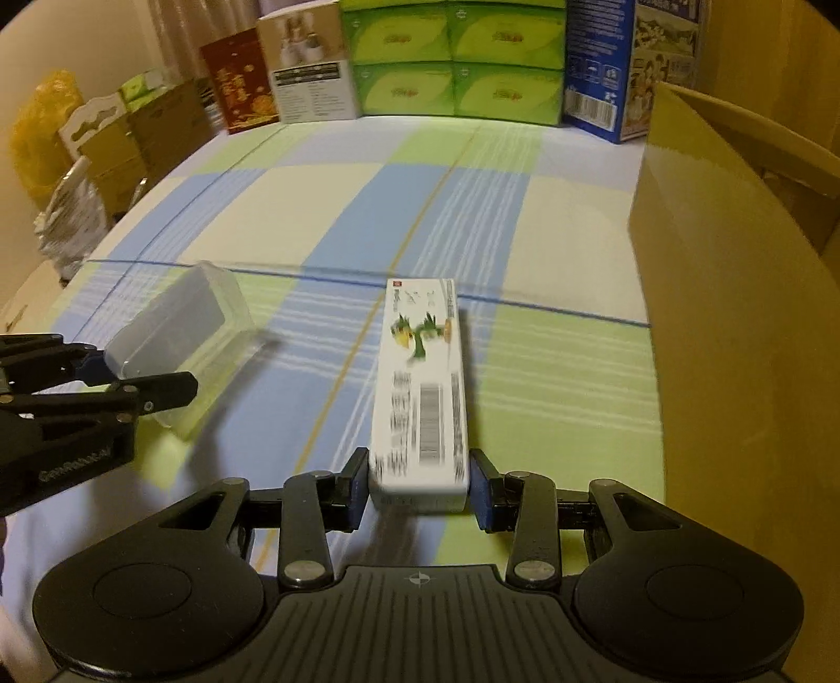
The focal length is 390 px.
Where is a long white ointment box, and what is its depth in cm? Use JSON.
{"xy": [420, 379], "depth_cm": 15.7}
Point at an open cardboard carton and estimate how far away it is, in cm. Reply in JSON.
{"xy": [735, 263], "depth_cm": 10.8}
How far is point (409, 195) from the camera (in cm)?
32.7
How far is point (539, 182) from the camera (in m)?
0.325
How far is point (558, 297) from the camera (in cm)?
24.0
